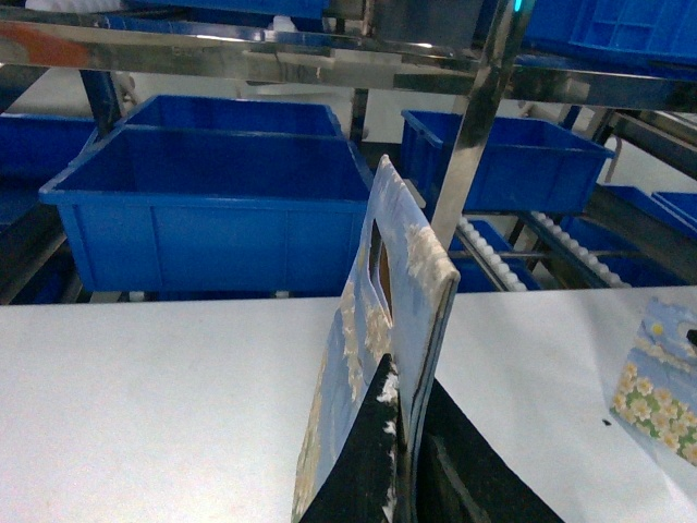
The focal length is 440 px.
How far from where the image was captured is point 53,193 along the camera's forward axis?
57.5 centimetres

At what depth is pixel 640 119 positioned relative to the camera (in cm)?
118.3

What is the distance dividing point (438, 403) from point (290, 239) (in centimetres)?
60.4

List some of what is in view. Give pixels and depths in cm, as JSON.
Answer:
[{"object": "table", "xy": [164, 404], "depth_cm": 50.4}, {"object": "flower bag", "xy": [381, 328], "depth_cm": 11.8}]

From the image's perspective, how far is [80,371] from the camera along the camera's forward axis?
52.2cm

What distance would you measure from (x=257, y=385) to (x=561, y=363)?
0.422m

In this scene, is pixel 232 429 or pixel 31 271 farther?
pixel 31 271

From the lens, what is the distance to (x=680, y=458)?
21.19 inches

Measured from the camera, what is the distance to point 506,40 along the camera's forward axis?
1.418 feet

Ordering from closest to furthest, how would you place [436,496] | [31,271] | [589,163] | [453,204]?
[436,496], [453,204], [31,271], [589,163]

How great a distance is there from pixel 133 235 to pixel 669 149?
3.999ft

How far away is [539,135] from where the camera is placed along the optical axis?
1329 millimetres

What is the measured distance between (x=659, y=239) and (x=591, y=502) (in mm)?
774

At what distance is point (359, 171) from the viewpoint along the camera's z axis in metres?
0.770

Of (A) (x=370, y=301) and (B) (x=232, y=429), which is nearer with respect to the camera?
(A) (x=370, y=301)

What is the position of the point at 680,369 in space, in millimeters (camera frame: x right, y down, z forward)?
(357, 113, 488)

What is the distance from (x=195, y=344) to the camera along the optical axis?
57.1 cm

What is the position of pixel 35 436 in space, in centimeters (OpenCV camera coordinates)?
(-34.6, 17.7, 46.0)
